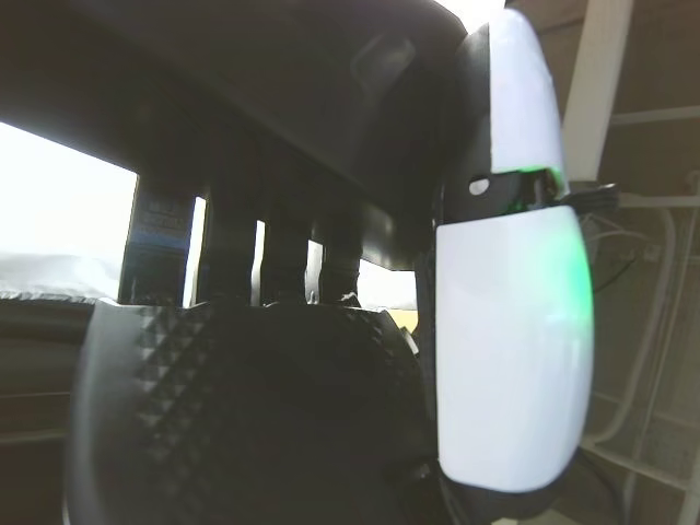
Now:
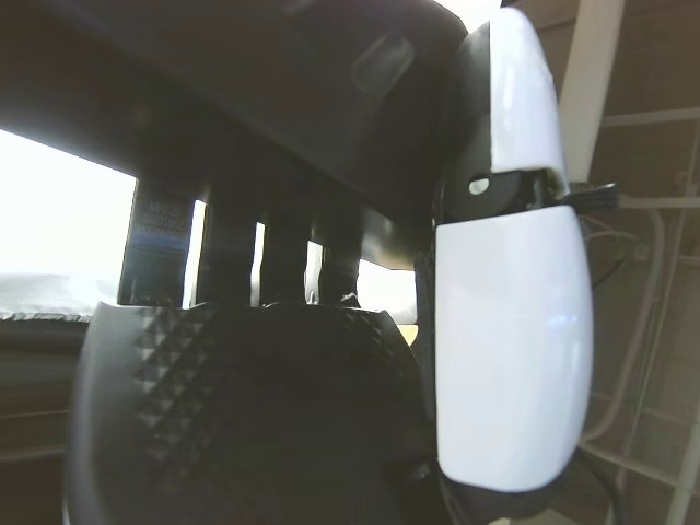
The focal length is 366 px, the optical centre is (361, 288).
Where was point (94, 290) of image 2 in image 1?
[100, 272]
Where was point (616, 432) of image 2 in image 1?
[625, 435]
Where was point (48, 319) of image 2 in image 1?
[54, 300]
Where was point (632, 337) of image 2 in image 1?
[642, 338]
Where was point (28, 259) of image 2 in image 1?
[35, 239]
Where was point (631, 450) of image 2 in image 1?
[641, 453]
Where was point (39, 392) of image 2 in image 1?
[44, 373]
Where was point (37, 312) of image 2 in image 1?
[43, 292]
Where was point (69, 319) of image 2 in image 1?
[74, 301]
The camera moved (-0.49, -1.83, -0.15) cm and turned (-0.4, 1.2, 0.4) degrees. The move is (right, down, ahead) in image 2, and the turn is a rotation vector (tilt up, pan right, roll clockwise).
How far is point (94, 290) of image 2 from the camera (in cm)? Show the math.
Match in image 1: (100, 272)
Lens distortion: small
Without the rotation = (100, 272) rotated by (0.4, -1.2, -0.4) degrees = (88, 271)
Shift in y = 271 - 290 = -19 px
Pixels from centre = 271 - 288 = -17 px
Depth = (focal length × move down - pixels from centre × move ahead) / shift = (366 × (-1.83) - (-17) × (-0.15)) / (-19) = (-669.78 - 2.55) / (-19) = -672.33 / (-19) = 35.4 cm
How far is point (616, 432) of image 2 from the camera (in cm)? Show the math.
Match in image 1: (625, 435)
Lens distortion: too large to triangulate
Depth by eye ≈ 165.8 cm
